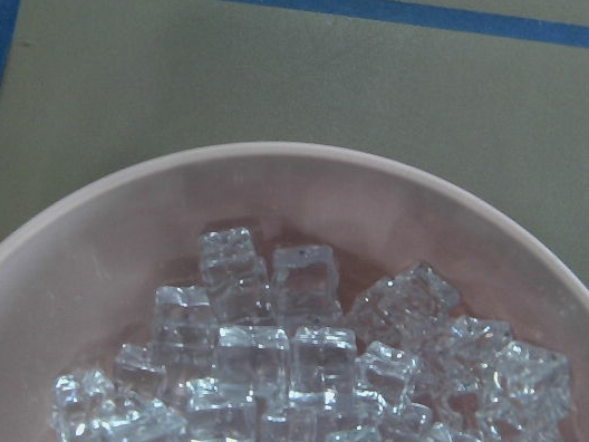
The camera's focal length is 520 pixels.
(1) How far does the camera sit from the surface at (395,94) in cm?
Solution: 23.5 cm.
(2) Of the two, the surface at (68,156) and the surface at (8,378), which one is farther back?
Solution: The surface at (68,156).
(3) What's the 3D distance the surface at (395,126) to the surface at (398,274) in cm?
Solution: 7.8 cm.
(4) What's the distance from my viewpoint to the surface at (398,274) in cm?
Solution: 18.7 cm.
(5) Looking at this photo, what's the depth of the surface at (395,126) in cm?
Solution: 23.4 cm.
